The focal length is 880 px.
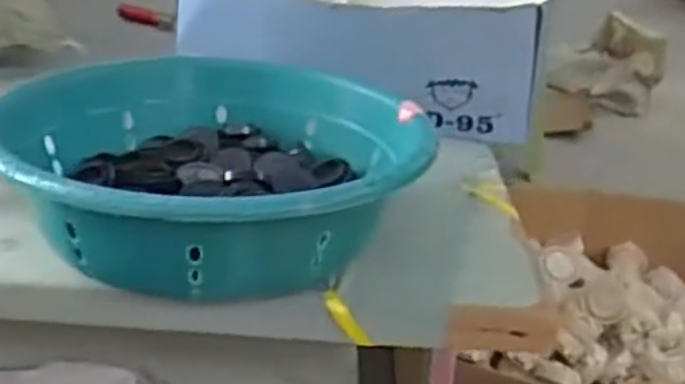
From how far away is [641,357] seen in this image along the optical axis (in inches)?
48.22

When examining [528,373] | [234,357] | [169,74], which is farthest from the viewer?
[528,373]

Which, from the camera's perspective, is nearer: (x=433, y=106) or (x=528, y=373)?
(x=433, y=106)

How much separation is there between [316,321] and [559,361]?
2.554 feet

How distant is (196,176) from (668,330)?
93.3 centimetres

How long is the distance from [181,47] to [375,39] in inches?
7.49

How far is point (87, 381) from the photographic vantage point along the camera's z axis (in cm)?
66.5

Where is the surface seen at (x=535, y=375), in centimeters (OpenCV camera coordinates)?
(26.2, 24.9, 120.6)

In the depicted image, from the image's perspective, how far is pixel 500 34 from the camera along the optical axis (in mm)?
716

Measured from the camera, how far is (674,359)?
1262 millimetres

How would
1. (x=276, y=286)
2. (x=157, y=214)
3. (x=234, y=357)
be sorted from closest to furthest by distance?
1. (x=157, y=214)
2. (x=276, y=286)
3. (x=234, y=357)

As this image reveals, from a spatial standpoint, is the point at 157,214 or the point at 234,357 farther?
the point at 234,357

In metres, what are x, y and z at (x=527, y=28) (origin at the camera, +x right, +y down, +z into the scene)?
(0.150, -0.133, 0.713)

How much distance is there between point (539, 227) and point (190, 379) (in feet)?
3.003

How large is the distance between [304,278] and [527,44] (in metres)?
0.331

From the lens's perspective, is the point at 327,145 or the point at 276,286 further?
the point at 327,145

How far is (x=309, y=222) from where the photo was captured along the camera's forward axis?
0.463m

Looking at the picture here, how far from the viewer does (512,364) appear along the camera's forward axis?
1.218 meters

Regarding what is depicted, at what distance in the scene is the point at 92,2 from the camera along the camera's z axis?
4.054ft

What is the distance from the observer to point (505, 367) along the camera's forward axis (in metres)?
1.238

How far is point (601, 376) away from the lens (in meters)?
1.220

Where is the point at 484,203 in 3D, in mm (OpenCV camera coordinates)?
(103, 8, 640)

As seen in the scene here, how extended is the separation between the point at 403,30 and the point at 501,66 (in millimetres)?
89
